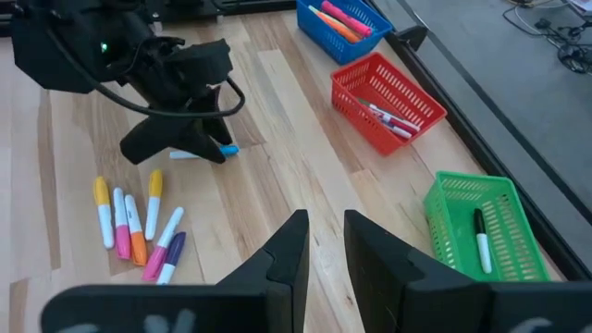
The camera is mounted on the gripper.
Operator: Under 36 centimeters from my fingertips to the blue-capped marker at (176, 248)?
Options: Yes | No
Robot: Yes
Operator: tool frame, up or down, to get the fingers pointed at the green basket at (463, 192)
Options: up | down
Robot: down
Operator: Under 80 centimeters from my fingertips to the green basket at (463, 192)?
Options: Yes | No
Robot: Yes
